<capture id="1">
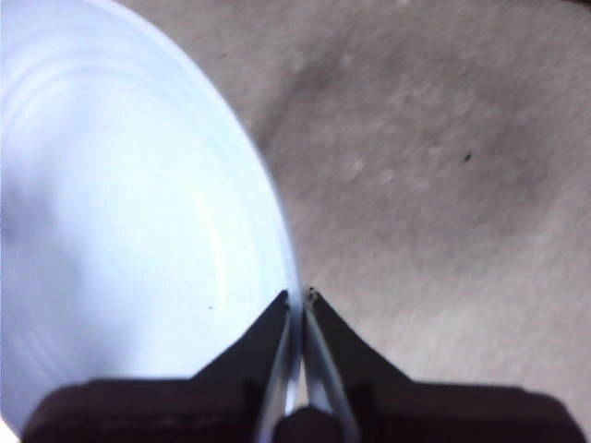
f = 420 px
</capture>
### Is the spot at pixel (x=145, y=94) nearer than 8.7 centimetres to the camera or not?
no

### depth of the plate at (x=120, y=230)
18.9 centimetres

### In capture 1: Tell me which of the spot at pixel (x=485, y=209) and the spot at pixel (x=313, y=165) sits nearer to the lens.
the spot at pixel (x=485, y=209)

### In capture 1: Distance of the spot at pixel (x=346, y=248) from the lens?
31.8 centimetres

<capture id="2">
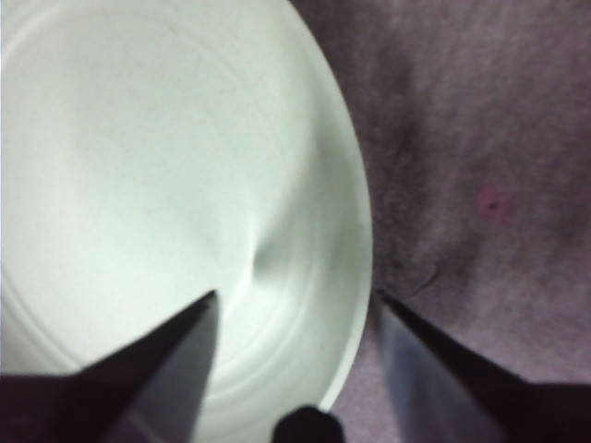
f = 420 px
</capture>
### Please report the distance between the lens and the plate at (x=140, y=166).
15.6 centimetres

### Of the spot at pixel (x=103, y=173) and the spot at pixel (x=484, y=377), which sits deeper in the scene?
the spot at pixel (x=103, y=173)

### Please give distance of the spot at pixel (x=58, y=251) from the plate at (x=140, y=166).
6.1 centimetres

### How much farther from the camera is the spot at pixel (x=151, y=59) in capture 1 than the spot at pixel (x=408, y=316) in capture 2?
5.1 centimetres

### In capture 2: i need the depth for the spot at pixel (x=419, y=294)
13.5 centimetres

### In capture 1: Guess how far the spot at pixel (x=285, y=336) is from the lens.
10.3 centimetres

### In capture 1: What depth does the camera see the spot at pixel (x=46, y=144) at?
18.8 centimetres

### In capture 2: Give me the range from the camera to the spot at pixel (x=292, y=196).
13.7 centimetres

